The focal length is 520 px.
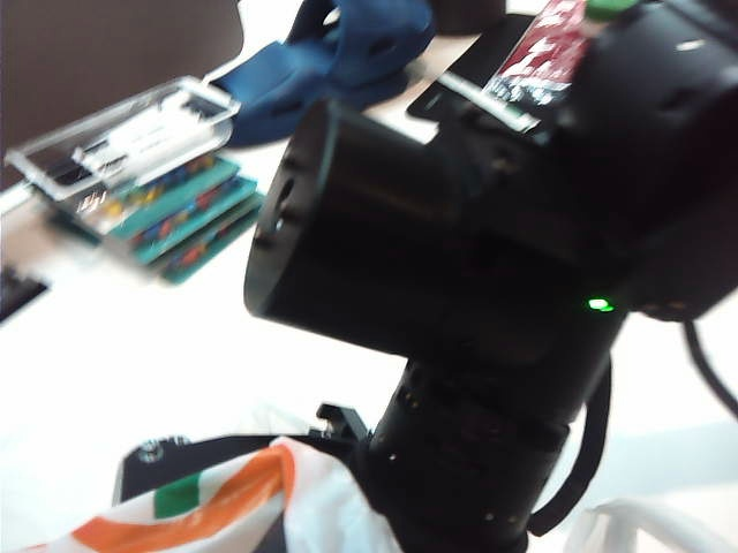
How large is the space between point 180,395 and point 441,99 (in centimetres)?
45.0

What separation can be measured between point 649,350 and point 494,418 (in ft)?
0.845

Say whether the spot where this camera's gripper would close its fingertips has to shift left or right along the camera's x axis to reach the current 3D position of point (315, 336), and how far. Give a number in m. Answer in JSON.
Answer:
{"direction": "left", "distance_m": 0.037}

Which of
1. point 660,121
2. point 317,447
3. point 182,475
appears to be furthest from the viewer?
point 317,447

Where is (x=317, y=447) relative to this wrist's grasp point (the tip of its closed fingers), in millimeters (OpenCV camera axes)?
(-13, 23, 93)

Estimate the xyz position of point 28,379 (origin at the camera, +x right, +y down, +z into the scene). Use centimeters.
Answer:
(-24.9, 7.2, 37.4)

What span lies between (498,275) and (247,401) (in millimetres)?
266

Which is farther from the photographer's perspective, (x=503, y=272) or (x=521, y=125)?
(x=521, y=125)

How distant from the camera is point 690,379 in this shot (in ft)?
1.117

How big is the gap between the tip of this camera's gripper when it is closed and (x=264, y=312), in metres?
0.046

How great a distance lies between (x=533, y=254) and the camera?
0.407ft

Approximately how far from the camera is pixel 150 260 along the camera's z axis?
42.5 centimetres

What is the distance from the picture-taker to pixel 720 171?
0.107 m

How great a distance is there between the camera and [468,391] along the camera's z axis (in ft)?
0.498

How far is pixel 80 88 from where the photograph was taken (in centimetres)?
52.9

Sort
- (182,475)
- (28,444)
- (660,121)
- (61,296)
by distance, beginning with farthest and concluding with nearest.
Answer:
(61,296) > (28,444) > (182,475) > (660,121)

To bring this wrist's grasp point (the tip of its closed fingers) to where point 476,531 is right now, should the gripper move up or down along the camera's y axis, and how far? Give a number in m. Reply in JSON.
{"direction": "down", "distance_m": 0.037}

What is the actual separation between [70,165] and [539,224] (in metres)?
0.442

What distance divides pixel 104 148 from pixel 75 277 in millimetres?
115

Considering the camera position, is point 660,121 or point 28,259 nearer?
point 660,121

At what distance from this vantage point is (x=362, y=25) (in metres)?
0.575

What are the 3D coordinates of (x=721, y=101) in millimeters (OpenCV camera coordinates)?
(69, -35, 105)

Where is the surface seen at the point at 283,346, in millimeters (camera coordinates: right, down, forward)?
(-70, 50, 381)

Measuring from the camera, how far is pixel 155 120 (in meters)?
0.485

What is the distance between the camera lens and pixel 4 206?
20.74 inches

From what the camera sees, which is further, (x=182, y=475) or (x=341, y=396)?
(x=341, y=396)
